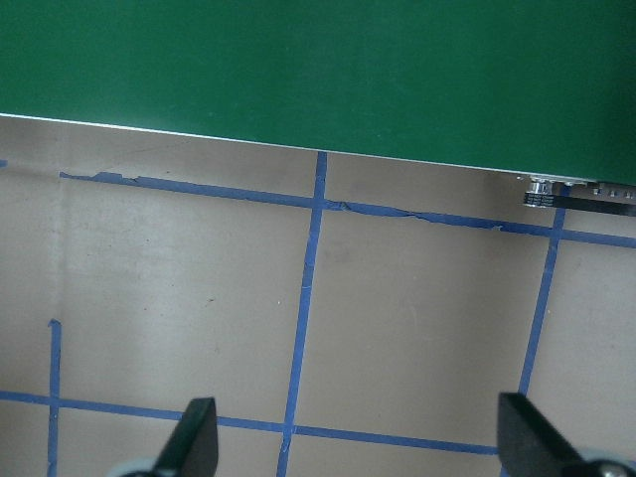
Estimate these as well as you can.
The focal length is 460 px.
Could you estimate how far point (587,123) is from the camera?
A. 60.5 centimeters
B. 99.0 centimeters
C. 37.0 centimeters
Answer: C
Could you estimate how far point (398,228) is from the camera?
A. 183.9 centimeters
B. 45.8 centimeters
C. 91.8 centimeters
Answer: B
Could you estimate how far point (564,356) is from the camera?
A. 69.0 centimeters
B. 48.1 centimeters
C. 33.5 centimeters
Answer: B
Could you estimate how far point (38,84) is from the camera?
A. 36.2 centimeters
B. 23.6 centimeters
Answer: A
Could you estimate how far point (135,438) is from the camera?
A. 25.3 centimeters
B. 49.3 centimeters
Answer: B
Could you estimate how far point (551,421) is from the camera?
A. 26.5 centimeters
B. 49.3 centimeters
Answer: B
